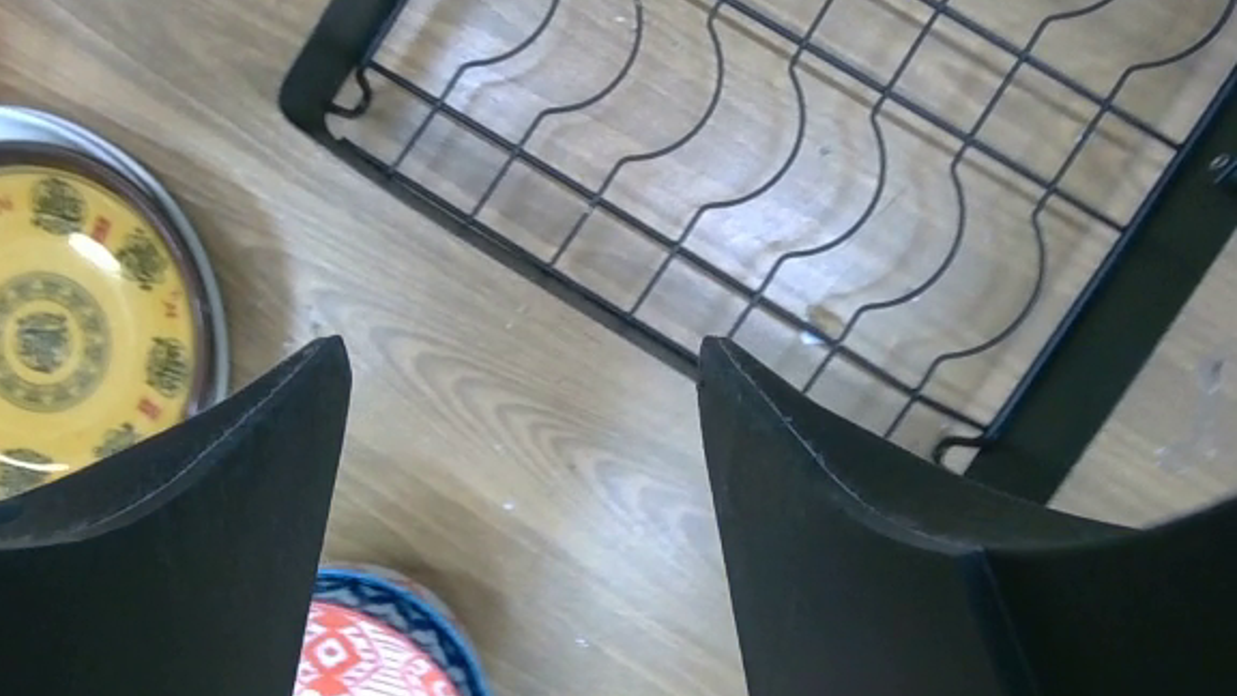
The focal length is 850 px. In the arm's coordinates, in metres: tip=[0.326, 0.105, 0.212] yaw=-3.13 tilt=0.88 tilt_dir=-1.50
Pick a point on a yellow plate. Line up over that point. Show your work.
Yellow plate: at (37, 329)
Spot straight below the gripper: (572, 297)
Error right in the image ≈ -0.210 m
Error up in the image ≈ -0.011 m
Image right, in the arm's axes = (cos(yaw), sin(yaw)) = (cos(-3.13), sin(-3.13)) = (-1.000, -0.012)
Image up, in the arm's axes = (-sin(yaw), cos(yaw)) = (0.012, -1.000)
Move = error right · image right + error up · image up = -0.210 · (-1.000, -0.012) + (-0.011) · (0.012, -1.000) = (0.210, 0.014) m
Goal = tip + move = (0.326, 0.105) + (0.210, 0.014) = (0.536, 0.119) m
Distance to move = √(0.210² + 0.014²) = 0.210 m
Lined up before the move (within 0.02 m)? 0.210 ≥ 0.02, so no
